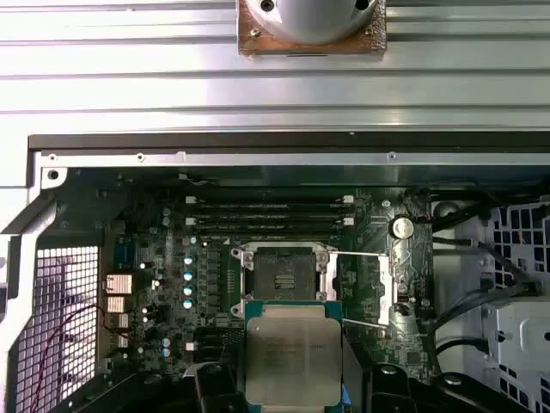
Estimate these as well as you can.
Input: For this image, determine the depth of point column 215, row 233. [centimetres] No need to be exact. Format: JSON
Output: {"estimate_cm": 33}
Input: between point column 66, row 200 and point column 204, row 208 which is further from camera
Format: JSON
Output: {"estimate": "point column 204, row 208"}
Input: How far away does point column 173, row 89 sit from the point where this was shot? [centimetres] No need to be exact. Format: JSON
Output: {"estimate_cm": 36}
